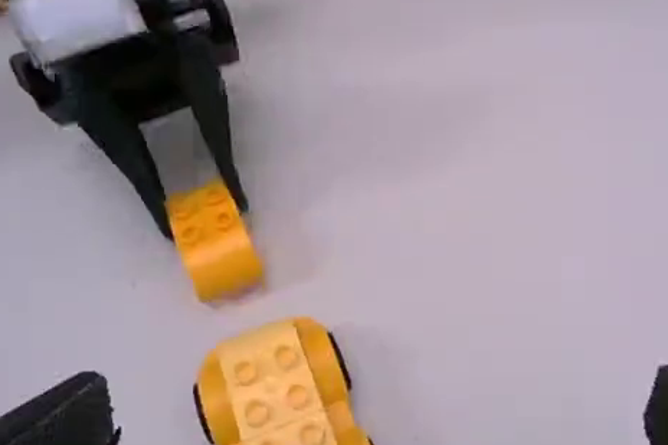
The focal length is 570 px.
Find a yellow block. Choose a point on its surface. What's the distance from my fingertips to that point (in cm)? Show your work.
Where the fingertips would meet: pixel (383, 400), depth ~ 9.5 cm
Yellow block: pixel (222, 262), depth ~ 26.2 cm
Forward = object depth - fingertip depth = 26.2 - 9.5 = 16.7 cm
Right of the fingertips ~ -7.3 cm
Down from the fingertips ~ -0.3 cm
Total distance = sqrt(forward**2 + right**2 + down**2) = sqrt(16.7**2 + (-7.3)**2 + (-0.3)**2) = 18.2 cm
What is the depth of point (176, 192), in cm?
28.6
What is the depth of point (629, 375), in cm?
25.5
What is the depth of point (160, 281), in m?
0.283
